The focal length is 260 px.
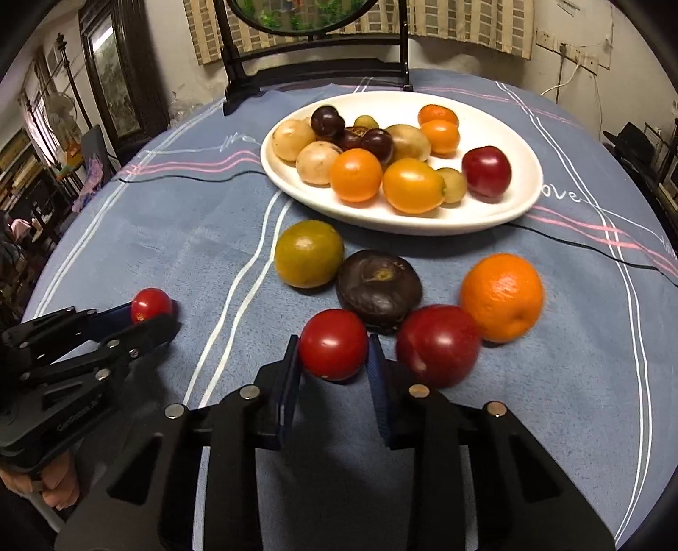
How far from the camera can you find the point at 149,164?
30.3 centimetres

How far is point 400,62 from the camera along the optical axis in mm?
345

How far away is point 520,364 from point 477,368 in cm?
2.7

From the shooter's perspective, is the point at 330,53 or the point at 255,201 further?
the point at 330,53

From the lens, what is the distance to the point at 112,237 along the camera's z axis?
0.220 m

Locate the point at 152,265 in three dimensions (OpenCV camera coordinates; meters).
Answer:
(-0.156, -0.010, 0.182)

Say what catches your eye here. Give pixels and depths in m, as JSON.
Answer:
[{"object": "dark wooden stand", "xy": [318, 71], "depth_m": 0.383}, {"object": "white oval dish", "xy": [509, 212], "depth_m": 0.128}, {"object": "yellow-green citrus", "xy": [308, 253], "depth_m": 0.132}, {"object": "orange mandarin", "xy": [502, 297], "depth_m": 0.097}, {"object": "dark red plum", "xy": [439, 344], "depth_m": 0.094}]

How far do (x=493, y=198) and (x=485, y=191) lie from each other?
1.5 centimetres

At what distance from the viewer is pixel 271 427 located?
6.5cm

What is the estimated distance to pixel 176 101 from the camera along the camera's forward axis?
1060mm

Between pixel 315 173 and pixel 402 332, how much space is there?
0.136 metres

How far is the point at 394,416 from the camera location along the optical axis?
0.069 meters

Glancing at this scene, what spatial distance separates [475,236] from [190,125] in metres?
0.500

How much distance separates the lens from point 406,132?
0.187m

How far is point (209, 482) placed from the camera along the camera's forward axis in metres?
0.039

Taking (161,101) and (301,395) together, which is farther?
(161,101)

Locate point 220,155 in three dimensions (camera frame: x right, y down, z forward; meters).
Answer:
(-0.140, -0.148, 0.272)

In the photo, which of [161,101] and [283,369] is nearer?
[283,369]
